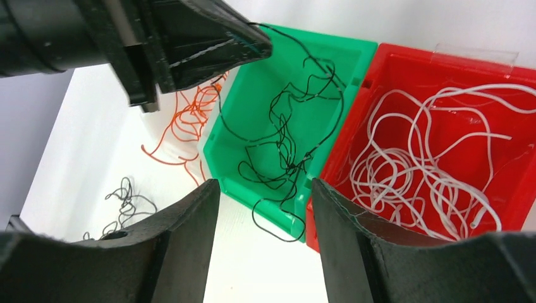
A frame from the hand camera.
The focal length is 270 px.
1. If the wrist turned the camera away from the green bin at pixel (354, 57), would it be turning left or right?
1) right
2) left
2)
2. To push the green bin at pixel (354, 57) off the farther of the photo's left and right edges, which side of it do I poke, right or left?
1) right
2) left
1)
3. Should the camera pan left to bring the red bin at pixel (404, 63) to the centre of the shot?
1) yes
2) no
2)
